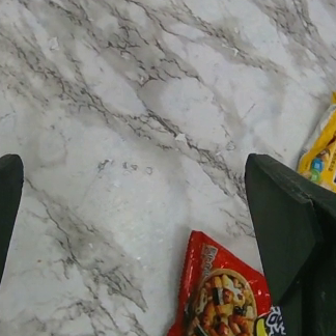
[INFO] hand lateral shift for the small red packet at pixel (222, 311) (cm; positive means left): -5.3
